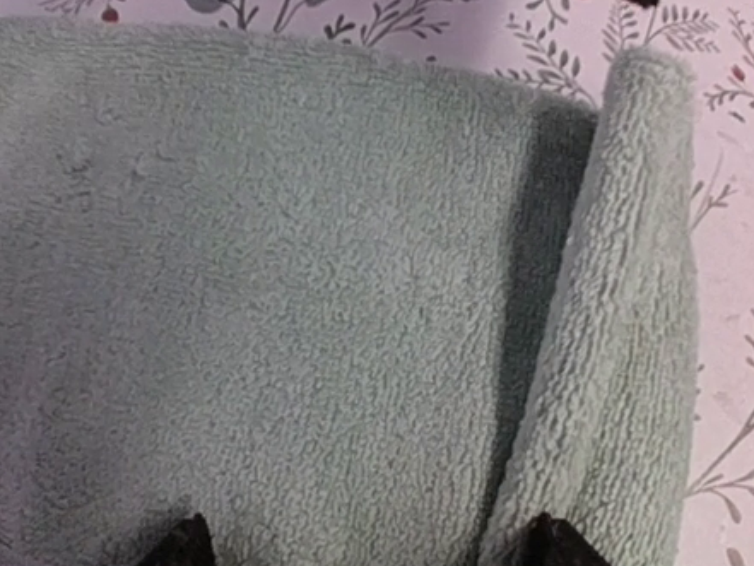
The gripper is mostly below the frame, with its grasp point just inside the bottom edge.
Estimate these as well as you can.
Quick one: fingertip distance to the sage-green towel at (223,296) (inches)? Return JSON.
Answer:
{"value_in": 2.2}
